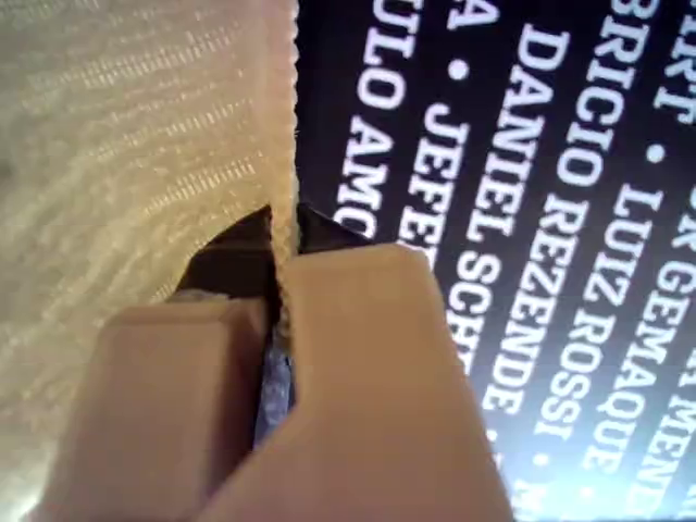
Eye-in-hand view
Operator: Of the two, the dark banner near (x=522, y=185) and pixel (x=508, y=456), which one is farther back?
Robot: pixel (x=508, y=456)
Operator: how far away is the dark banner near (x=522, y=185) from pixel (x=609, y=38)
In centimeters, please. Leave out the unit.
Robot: 9.8
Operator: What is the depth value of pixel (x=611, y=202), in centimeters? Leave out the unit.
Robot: 35.6
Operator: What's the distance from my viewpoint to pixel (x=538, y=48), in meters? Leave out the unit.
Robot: 0.328
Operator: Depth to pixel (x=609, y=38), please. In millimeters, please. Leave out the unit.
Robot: 324
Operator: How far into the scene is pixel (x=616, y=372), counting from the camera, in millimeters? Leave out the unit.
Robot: 395
